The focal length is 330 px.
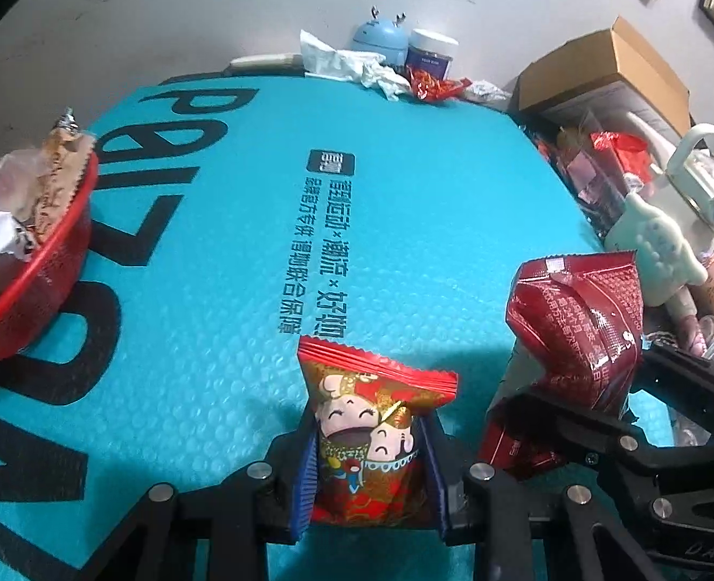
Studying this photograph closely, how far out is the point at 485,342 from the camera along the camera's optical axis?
178 mm

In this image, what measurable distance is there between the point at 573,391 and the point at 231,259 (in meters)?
0.18

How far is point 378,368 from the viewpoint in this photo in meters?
0.10

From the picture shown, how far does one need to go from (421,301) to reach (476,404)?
0.07m

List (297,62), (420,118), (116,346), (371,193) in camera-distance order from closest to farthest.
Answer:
(116,346)
(371,193)
(420,118)
(297,62)

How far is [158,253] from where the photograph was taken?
7.16 inches

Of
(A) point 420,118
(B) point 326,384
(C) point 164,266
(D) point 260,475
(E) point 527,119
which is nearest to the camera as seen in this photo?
(D) point 260,475

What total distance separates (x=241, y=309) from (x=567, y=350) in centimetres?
15.1

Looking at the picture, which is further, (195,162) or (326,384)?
(195,162)

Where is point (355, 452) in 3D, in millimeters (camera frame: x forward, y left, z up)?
(83, 1, -44)

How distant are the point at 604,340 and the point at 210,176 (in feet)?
0.88

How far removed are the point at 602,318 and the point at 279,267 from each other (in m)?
0.16

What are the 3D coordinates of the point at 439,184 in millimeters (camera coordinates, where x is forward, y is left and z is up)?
(268, -69, 92)

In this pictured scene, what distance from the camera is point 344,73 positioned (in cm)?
39.4

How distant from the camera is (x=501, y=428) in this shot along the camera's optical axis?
4.32 inches

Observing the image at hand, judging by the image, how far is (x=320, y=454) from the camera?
89 mm

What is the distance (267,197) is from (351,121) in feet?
0.52

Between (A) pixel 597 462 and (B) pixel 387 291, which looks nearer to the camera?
(A) pixel 597 462

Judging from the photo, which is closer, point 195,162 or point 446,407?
point 446,407

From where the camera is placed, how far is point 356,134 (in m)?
0.30

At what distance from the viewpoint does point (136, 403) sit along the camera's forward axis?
12.7 cm

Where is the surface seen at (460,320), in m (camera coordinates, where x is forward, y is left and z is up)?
(0.185, -0.060, -0.017)

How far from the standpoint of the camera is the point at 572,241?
0.25m
